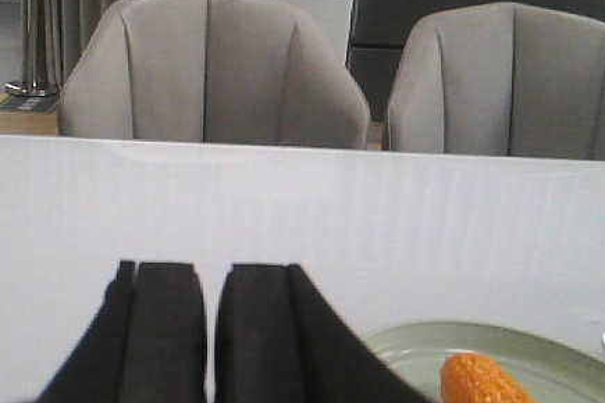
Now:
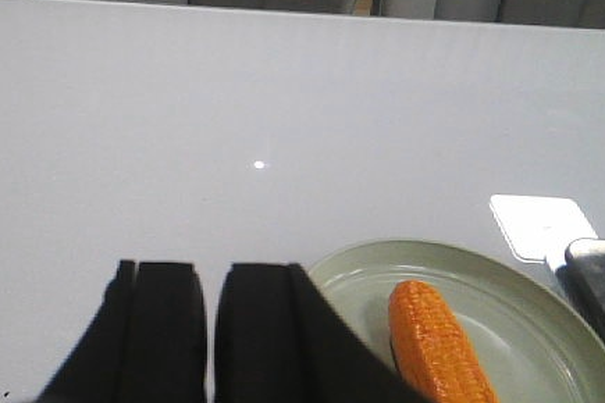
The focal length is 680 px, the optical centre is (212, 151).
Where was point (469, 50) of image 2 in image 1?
[484, 177]
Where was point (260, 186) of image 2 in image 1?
hidden
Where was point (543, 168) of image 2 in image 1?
[581, 271]
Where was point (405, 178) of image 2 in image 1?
[438, 279]
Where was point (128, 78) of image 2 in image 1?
[147, 199]
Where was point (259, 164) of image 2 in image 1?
hidden
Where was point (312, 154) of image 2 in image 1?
[338, 259]
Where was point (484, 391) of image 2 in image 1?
out of view
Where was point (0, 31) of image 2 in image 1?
[22, 163]
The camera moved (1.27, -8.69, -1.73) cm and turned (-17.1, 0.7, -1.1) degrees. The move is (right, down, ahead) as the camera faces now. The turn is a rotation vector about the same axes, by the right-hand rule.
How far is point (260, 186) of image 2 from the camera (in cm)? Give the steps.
Match in image 1: hidden, so can't triangulate
Depth by eye ≈ 57.6 cm
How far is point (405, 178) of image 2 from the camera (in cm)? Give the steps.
Match in image 1: (438, 279)
Lens distortion: small
With the camera's turn undone = (438, 279) rotated by (17.1, -0.7, 1.1) degrees = (426, 78)
Shift in y = 78 - 178 = -100 px
Pixels from centre = 78 - 151 = -73 px
Depth = (focal length * move down - pixels from centre * move ahead) / shift = (680 * (-8.69) - (-73) * (-1.73)) / (-100) = (-5909.2 - 126.29) / (-100) = -6035.49 / (-100) = 60.4 cm
